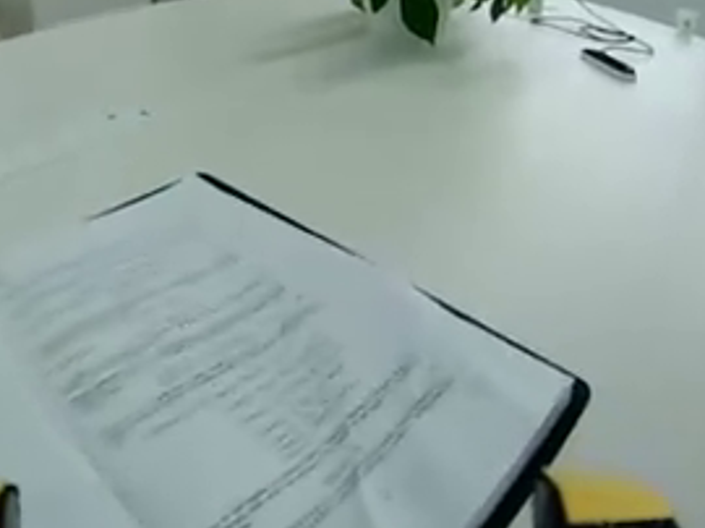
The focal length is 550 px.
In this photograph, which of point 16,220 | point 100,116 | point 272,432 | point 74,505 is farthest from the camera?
point 100,116

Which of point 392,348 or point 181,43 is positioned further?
point 181,43

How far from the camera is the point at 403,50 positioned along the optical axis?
754 millimetres

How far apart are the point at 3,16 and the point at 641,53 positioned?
9.478 feet

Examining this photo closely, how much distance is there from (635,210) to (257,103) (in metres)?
0.381

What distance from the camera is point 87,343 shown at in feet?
0.807

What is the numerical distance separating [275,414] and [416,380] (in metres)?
0.065

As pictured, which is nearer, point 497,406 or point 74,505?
point 74,505

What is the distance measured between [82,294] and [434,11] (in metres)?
0.596

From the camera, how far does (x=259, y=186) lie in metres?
0.401

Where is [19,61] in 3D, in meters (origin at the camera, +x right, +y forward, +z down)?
(-0.502, 0.685, -0.310)

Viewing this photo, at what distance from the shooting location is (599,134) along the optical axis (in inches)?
21.66

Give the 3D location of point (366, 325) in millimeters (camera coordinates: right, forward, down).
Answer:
(7, 275, 31)

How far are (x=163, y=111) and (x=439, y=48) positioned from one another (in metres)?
0.454

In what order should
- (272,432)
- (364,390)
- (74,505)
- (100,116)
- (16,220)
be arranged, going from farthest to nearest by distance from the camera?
(100,116) → (16,220) → (364,390) → (272,432) → (74,505)

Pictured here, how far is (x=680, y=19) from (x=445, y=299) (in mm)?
1582

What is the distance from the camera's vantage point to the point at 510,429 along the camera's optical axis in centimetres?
22.3

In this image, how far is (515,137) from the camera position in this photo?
0.518 meters

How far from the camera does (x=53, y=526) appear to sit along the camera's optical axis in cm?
16.9

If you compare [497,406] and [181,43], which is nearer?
[497,406]

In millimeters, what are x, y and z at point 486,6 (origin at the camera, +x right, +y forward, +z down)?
(324, 1139, -581)

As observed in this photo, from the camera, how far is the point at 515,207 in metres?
0.404

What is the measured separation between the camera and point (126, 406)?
221 mm
